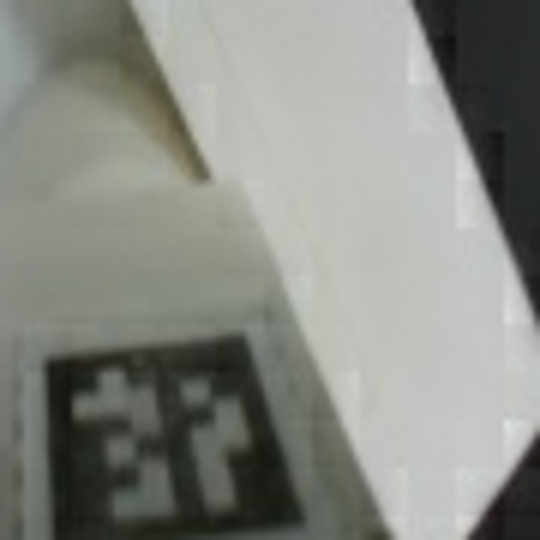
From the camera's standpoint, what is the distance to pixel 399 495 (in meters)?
0.14

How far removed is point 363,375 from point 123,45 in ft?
0.14

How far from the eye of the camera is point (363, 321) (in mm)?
131

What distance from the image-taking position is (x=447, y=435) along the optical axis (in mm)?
140

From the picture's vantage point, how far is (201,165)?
12.4 cm

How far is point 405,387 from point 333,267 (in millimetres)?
16

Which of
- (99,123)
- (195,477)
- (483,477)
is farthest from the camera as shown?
(483,477)

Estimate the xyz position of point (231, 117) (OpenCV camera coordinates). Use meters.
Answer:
(-0.005, -0.011, 0.119)

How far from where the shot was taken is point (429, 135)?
0.13m

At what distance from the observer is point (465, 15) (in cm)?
15.7

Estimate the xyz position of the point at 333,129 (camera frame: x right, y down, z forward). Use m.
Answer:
(0.008, -0.010, 0.124)

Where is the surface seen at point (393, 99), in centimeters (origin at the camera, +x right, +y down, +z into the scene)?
(1.6, -1.2, 12.5)

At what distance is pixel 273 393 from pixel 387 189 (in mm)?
47

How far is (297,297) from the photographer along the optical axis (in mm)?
128

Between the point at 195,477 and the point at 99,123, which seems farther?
the point at 99,123

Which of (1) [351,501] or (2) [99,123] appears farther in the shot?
(2) [99,123]

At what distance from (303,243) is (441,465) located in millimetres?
30

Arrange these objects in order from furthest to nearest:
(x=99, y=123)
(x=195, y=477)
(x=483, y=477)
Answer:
1. (x=483, y=477)
2. (x=99, y=123)
3. (x=195, y=477)

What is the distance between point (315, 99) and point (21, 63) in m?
0.04

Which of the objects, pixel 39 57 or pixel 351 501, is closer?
pixel 351 501

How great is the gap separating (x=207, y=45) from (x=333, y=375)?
0.03 m

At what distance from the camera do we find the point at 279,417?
8.4cm

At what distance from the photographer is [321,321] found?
129 millimetres
